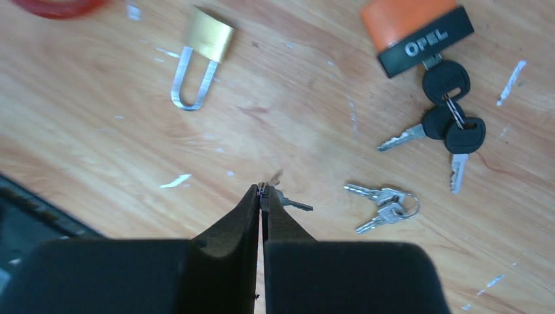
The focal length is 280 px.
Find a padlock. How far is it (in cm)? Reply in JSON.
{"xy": [209, 38], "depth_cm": 18.5}
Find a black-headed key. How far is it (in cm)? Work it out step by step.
Location: (446, 78)
Edges: (436, 65), (456, 100)
Apparent size = √((456 - 436)² + (100 - 65)²) = 40 px
True size ≈ 2.3 cm
Depth = focal length × true size / apparent size = 280 × 2.3 / 40 = 16.1 cm
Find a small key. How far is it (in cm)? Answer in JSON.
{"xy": [465, 139], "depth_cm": 17.0}
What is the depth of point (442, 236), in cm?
20.4
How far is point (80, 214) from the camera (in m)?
0.297
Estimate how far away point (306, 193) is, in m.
0.220
